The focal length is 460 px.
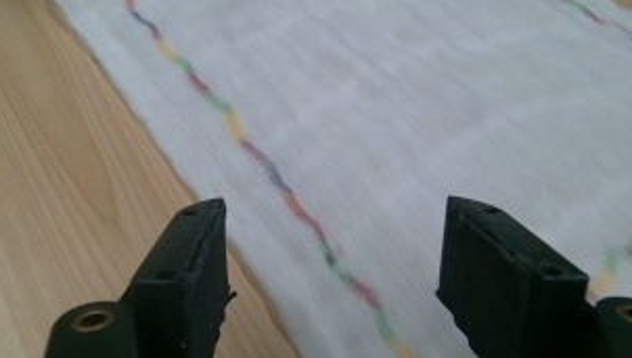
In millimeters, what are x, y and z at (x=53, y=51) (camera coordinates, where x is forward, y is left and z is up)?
(193, 114, 55)

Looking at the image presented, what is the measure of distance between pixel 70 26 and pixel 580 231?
0.765 ft

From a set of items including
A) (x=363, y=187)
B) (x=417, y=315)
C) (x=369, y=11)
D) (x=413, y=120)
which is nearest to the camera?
(x=417, y=315)

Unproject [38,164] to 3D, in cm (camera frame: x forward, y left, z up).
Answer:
(16.1, 10.1, 0.5)

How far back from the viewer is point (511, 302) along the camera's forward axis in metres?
0.075

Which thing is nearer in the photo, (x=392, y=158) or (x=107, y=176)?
(x=107, y=176)

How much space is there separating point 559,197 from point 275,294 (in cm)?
12.3

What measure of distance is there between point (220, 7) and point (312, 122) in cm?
8.4

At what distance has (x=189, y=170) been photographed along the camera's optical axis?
0.169 metres

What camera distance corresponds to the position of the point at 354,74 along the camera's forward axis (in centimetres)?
20.4

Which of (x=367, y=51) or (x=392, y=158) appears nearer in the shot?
(x=392, y=158)

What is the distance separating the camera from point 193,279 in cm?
7.0

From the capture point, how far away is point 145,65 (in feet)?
0.642

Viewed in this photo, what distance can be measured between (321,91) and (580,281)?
0.467 ft

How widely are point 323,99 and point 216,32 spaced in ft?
0.203

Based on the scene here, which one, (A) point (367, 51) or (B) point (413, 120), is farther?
(A) point (367, 51)

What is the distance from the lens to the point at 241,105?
188 mm

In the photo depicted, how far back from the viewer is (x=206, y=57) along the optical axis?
20.1 centimetres

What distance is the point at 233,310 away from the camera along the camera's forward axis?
0.141 meters

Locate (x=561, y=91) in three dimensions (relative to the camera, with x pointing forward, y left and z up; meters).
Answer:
(0.225, -0.118, 0.042)

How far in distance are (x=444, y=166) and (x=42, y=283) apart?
0.152 m

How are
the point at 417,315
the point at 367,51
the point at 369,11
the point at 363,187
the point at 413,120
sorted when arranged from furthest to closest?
the point at 369,11 → the point at 367,51 → the point at 413,120 → the point at 363,187 → the point at 417,315

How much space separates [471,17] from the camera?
0.249m
